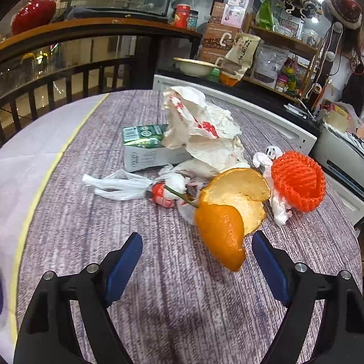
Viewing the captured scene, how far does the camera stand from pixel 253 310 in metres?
0.114

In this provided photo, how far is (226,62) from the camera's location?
59.7 centimetres

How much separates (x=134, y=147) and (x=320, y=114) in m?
0.716

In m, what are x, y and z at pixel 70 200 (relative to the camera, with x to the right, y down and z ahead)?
(-0.135, 0.021, 0.174)

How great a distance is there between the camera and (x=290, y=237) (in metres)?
0.176

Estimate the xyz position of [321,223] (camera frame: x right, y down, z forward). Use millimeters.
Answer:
(217, 64, 198)

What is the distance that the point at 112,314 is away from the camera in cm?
10.1

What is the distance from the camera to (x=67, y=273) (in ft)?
0.381

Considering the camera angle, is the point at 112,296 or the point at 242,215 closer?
the point at 112,296

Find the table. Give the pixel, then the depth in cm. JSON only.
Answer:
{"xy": [169, 280], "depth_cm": 13.2}

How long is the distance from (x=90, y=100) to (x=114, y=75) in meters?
0.968

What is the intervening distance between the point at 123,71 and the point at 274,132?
1.310m

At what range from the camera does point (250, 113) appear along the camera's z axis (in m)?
0.591

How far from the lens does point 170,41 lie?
0.952 metres

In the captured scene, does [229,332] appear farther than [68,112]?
No

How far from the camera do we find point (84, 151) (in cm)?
24.2

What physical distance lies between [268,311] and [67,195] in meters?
0.253

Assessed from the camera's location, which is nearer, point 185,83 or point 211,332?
point 211,332
